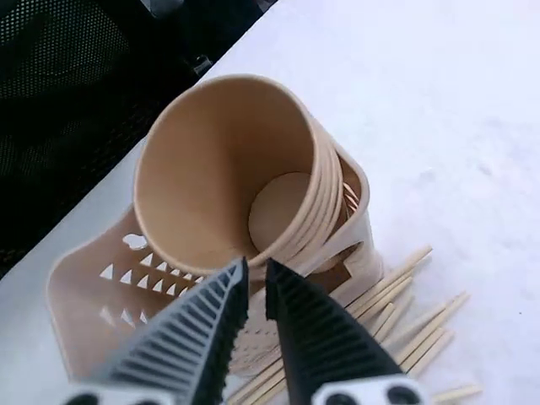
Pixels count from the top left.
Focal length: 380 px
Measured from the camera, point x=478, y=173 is 26.5 cm away.
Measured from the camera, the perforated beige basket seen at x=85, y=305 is 18.8 cm away.
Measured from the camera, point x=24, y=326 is 34.3 cm away.
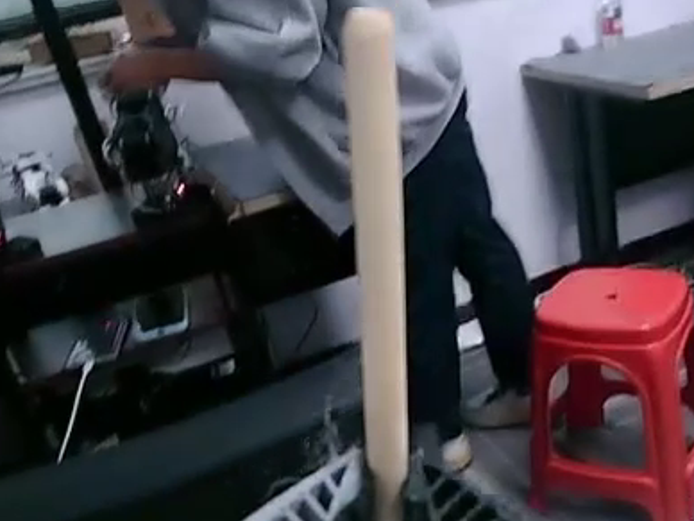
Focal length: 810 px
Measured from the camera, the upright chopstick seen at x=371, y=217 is 11.2 cm away.
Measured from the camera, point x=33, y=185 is 173.8 cm away.
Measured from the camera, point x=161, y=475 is 47.8 cm away.
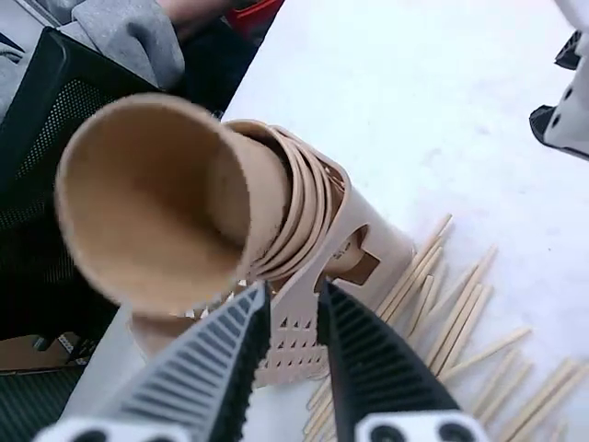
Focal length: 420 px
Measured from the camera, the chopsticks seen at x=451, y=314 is 30.0 cm away.
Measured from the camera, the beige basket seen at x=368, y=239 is 24.4 cm away.
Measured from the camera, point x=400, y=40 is 35.8 cm away.
